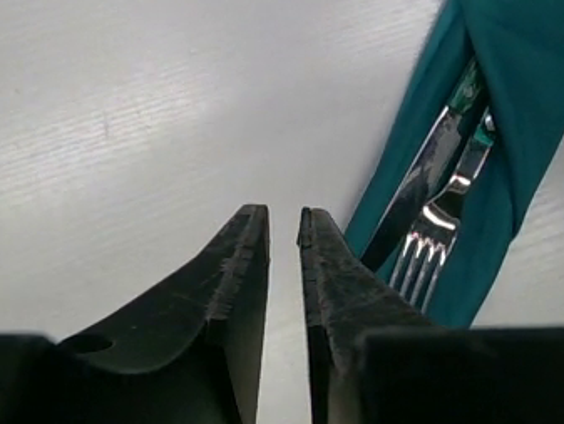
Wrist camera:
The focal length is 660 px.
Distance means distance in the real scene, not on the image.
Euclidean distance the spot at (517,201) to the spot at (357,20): 124 mm
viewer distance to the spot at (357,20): 332 mm
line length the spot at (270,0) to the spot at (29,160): 148 mm
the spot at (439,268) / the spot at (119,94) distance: 188 mm
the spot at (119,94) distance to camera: 335 mm
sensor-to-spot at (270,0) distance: 329 mm
